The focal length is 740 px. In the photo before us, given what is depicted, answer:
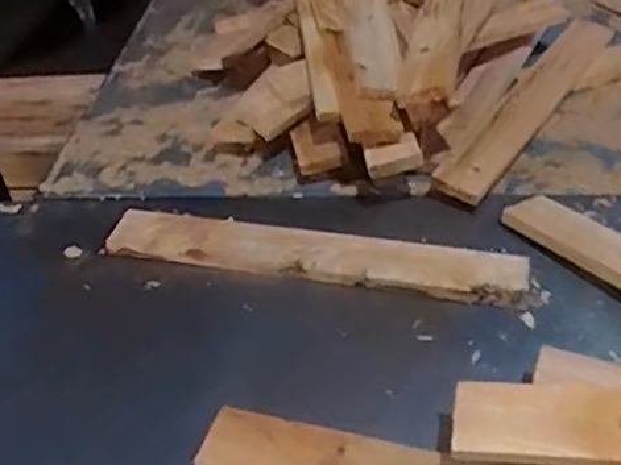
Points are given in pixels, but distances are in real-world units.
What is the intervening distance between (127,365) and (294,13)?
581 millimetres

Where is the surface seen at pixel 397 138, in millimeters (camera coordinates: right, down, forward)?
(111, -119, 951)

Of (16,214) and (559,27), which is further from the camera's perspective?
(559,27)

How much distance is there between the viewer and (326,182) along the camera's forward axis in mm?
1037

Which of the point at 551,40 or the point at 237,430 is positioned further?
the point at 551,40

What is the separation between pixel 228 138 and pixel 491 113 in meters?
0.379

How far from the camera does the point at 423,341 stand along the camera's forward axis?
811 mm

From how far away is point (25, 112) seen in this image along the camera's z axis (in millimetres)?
1557

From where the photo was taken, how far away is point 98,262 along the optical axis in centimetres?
95.5

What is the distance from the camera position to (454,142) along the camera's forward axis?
1036 millimetres

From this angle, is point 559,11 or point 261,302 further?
point 559,11

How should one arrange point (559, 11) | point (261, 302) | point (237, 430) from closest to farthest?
point (237, 430)
point (261, 302)
point (559, 11)

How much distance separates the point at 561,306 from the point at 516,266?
70 millimetres

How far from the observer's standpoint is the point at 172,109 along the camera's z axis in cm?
124.8

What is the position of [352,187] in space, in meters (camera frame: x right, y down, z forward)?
(0.058, -0.062, 1.029)

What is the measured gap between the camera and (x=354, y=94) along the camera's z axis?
975 mm

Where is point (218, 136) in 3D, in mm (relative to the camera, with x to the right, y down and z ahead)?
(-136, -142, 1109)

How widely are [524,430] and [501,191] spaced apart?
0.418 m

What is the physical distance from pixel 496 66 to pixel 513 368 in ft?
2.019

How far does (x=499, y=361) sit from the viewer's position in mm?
784

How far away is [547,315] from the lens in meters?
0.821

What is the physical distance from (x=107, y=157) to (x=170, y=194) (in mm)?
175

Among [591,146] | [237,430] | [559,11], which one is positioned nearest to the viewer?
[237,430]
